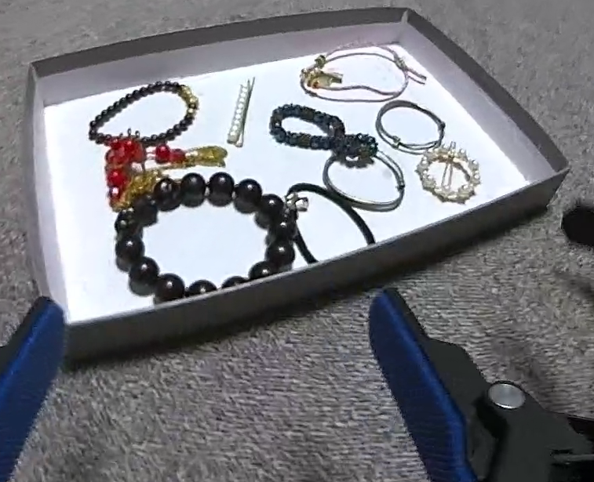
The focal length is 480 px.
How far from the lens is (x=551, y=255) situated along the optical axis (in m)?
0.26

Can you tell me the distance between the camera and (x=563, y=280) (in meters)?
0.25

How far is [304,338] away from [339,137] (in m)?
0.13

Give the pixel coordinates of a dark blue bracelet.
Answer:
[318, 129]

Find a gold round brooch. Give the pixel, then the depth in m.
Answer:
(449,172), 0.289 m

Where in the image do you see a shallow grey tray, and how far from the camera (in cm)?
(454,81), 33.5 cm

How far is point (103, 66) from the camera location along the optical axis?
0.909 feet

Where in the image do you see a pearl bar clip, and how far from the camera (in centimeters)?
(241,123), 28.7 centimeters

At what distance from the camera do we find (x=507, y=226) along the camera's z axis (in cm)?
26.6

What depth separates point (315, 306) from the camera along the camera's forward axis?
0.725 feet

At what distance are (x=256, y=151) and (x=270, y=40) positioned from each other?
98 mm

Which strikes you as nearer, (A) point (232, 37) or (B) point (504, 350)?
(B) point (504, 350)

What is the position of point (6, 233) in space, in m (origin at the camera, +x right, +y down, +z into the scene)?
(-0.148, 0.000, 0.217)

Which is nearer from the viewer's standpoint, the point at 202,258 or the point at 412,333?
the point at 412,333

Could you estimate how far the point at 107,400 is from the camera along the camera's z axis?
17.7cm

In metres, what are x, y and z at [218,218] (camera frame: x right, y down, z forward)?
(-0.040, -0.011, 0.244)

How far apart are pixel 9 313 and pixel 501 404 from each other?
0.20 metres

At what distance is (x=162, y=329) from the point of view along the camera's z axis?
0.19 m

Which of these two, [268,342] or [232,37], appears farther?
[232,37]

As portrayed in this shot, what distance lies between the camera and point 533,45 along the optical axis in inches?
17.01

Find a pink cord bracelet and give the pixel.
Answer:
(365, 74)

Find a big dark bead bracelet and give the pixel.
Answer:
(204, 239)

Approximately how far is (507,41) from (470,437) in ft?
1.50
